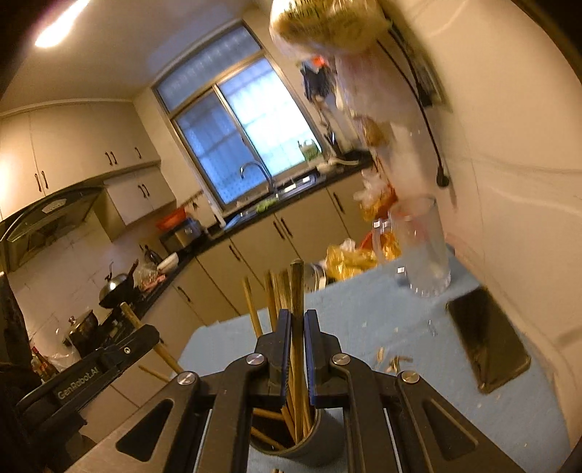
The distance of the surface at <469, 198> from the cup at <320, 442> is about 533 millimetres.
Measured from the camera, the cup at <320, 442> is 157 millimetres away.
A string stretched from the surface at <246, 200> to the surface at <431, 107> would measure 1799 millimetres.
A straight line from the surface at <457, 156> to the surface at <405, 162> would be 380 millimetres long.
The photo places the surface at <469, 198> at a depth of 382 millimetres.
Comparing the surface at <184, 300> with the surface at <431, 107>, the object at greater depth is the surface at <184, 300>.
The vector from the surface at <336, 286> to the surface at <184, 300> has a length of 1208 millimetres.
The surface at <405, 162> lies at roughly 702 millimetres from the camera.
